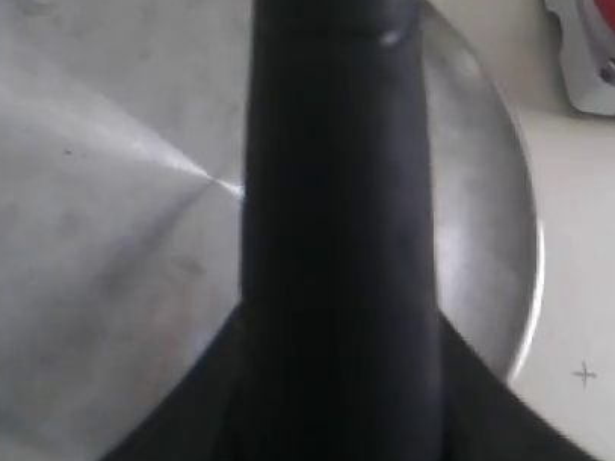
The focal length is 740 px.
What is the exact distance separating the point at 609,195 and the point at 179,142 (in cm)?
19.1

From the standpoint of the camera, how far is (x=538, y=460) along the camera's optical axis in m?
0.073

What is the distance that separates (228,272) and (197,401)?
19.9cm

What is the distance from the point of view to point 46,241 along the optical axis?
27.0 cm

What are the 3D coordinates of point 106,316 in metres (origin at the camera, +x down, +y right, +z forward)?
(0.030, -0.070, 0.266)

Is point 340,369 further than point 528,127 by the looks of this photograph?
No

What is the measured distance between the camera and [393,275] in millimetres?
69

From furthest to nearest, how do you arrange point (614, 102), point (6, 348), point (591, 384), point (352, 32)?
point (614, 102) > point (591, 384) > point (6, 348) > point (352, 32)

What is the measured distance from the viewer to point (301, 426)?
70 mm

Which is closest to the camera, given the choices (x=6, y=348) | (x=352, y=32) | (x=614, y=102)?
(x=352, y=32)

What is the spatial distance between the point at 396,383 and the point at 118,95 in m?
0.248

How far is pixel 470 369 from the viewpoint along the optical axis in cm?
8.8

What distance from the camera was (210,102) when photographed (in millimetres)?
302

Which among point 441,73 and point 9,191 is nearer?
point 9,191

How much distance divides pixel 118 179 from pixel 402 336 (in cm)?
23.0

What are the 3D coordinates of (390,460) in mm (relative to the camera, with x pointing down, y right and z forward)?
(21, 8, 70)

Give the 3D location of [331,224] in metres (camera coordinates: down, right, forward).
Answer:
(-0.001, 0.002, 0.067)

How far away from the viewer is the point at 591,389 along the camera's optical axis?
299 millimetres

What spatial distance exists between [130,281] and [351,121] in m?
0.217

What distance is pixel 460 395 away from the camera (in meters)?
0.085

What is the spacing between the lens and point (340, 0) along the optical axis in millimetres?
67

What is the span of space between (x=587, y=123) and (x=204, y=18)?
182 millimetres

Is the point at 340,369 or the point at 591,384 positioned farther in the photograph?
the point at 591,384
